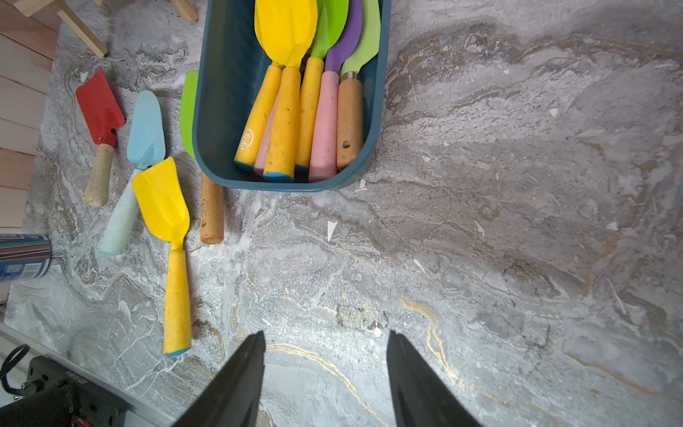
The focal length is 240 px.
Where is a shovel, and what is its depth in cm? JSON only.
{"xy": [155, 183], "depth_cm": 28.5}
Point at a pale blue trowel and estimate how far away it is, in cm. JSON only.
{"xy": [146, 144], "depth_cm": 31.4}
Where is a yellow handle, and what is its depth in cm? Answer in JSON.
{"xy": [176, 312], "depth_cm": 25.3}
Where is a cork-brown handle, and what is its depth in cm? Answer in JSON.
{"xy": [349, 110], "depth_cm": 20.1}
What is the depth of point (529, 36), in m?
0.193
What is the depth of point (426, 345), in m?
0.197
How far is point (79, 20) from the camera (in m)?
0.334
